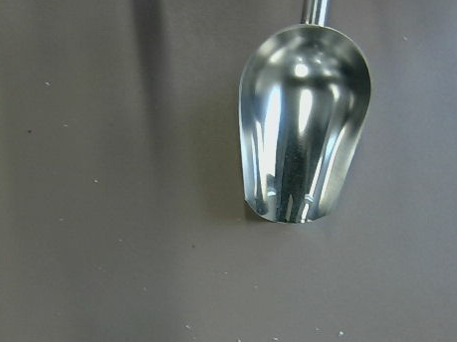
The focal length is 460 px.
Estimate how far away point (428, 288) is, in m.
0.365
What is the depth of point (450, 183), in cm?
36.9
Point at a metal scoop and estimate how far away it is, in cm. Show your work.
Position in the image: (305, 85)
Opposite edges: (305, 1), (305, 222)
Apparent size = 222 - 1 = 221 px
Actual size: about 16.5 cm
Depth = focal length * actual size / apparent size = 460 * 16.5 / 221 = 34.3 cm
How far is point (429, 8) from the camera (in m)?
0.379
